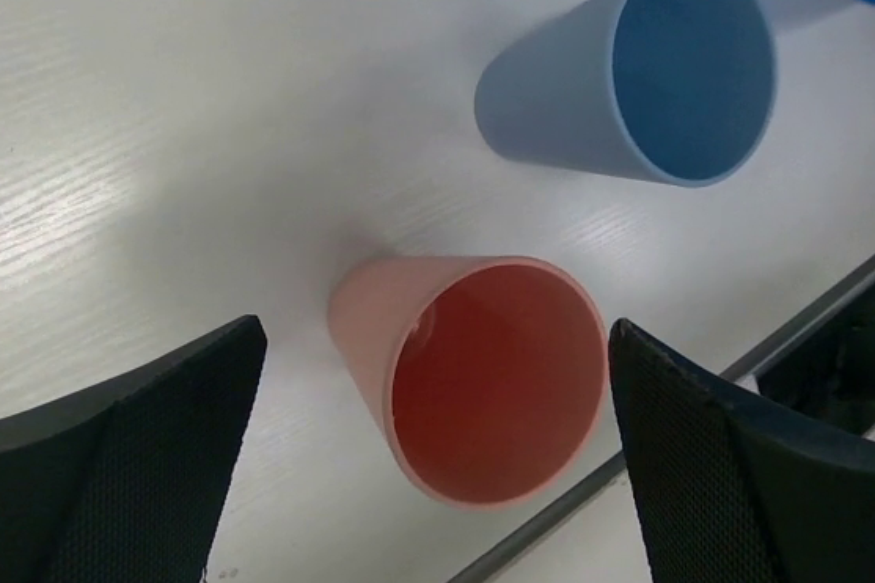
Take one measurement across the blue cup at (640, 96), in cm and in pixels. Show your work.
True size ≈ 11.4 cm
Edge pixels: (532, 162), (765, 22)
Apparent size = √((765 - 532)² + (162 - 22)²) = 272 px
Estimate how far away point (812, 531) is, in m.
0.063
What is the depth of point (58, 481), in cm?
7.3
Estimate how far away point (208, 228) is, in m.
0.280
